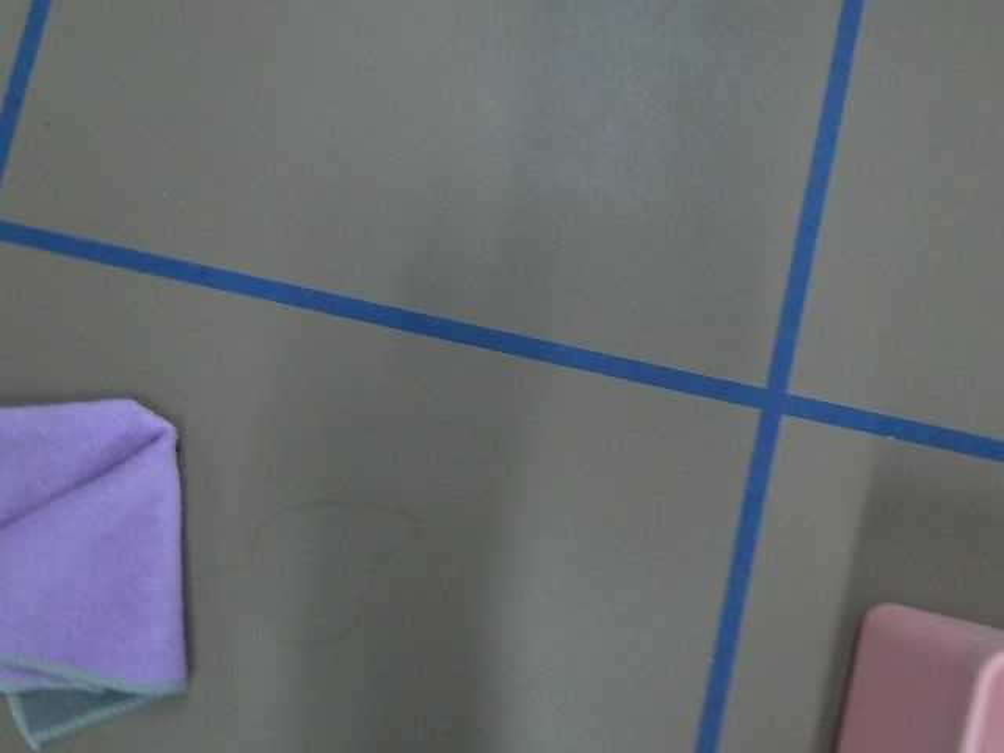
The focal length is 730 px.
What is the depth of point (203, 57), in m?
0.363
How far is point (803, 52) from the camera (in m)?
0.354
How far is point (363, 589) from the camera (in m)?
0.346
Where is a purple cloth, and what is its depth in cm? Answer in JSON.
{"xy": [91, 615], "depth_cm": 33.8}
